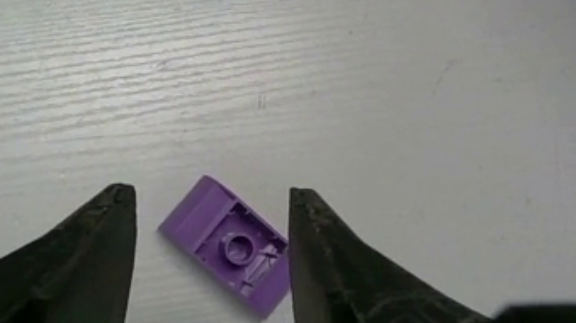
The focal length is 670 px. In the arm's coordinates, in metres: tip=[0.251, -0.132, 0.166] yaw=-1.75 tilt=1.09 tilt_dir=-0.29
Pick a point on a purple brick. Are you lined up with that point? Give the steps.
Purple brick: pixel (235, 249)
Spot straight below the gripper: (151, 228)
Gap right in the image ≈ 0.035 m
Gap up in the image ≈ -0.009 m
Image right, in the arm's axes = (cos(yaw), sin(yaw)) = (cos(-1.75), sin(-1.75)) = (-0.178, -0.984)
Image up, in the arm's axes = (-sin(yaw), cos(yaw)) = (0.984, -0.178)
Move = gap right × image right + gap up × image up = 0.035 × (-0.178, -0.984) + (-0.009) × (0.984, -0.178) = (-0.015, -0.033) m
New position = tip + move = (0.251, -0.132) + (-0.015, -0.033) = (0.236, -0.165) m
Length of the move = √((-0.015)² + (-0.033)²) = 0.036 m
Lined up (within 0.02 m)? 0.036 ≥ 0.02, so no
